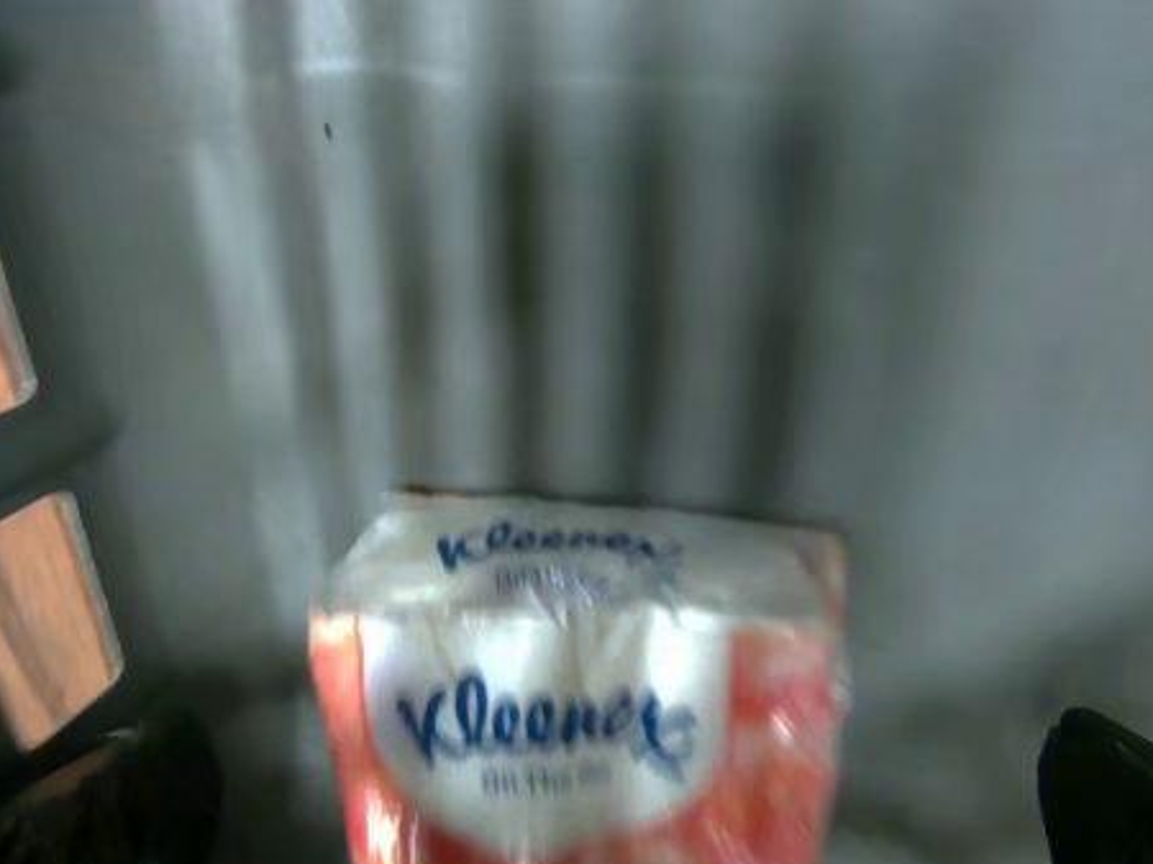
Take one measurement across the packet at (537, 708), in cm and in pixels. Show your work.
Actual size ≈ 5.1 cm
Edges: (324, 708), (844, 708)
Apparent size = 844 − 324 = 520 px
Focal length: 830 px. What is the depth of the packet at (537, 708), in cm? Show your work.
Distance = focal length × actual size / apparent size = 830 × 5.1 / 520 = 8.1 cm
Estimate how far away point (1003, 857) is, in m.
0.113
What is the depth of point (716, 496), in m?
0.095
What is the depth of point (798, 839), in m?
0.084
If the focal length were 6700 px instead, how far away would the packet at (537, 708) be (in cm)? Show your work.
Distance = focal length × actual size / apparent size = 6700 × 5.1 / 520 = 65.7 cm
